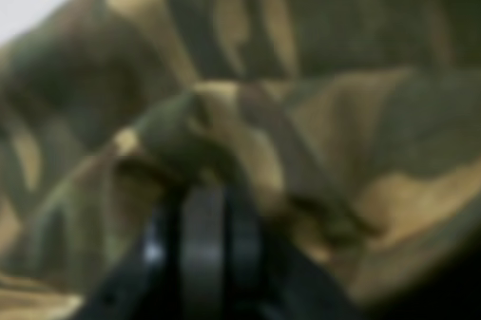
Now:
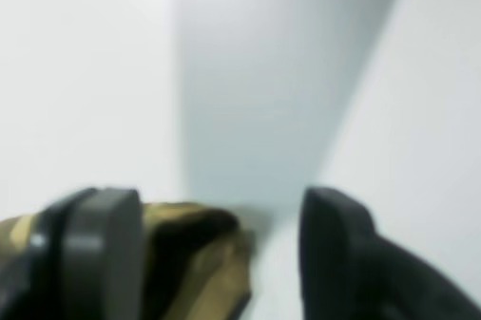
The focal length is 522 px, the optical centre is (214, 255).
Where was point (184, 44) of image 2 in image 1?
out of view
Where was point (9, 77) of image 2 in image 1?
out of view
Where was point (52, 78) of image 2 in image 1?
out of view
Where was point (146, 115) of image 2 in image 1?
out of view
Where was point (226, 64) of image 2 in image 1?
out of view
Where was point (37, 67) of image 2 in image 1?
out of view
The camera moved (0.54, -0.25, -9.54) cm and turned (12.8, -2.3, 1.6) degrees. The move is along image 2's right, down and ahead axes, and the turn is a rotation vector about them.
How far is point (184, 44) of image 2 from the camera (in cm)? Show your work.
Match in image 1: out of view, so can't triangulate
Depth ≈ 28.0 cm
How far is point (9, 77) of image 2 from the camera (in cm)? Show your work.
Match in image 1: out of view, so can't triangulate
Depth ≈ 38.1 cm
